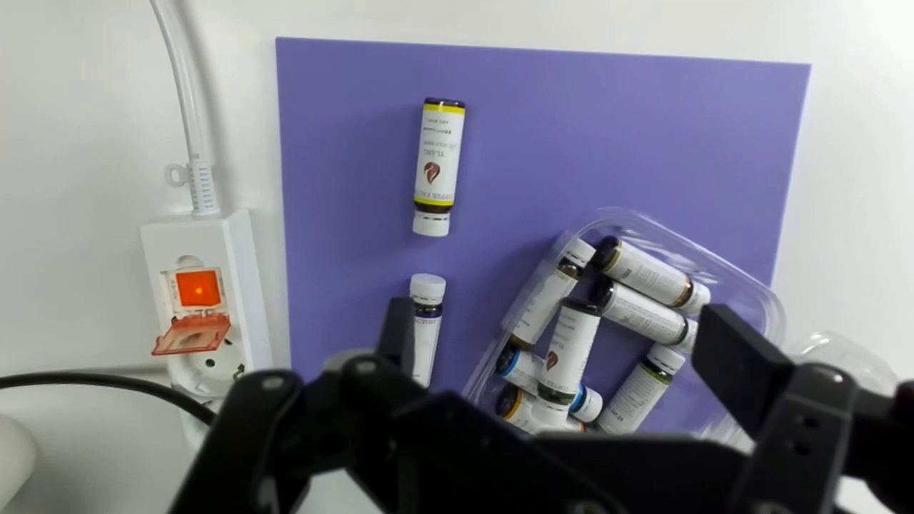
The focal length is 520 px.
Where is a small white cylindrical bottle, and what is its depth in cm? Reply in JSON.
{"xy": [630, 265], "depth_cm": 32.4}
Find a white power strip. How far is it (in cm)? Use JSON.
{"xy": [191, 245], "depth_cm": 28.1}
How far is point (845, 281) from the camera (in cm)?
36.8
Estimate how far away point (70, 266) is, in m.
0.317
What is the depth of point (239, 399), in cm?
10.2
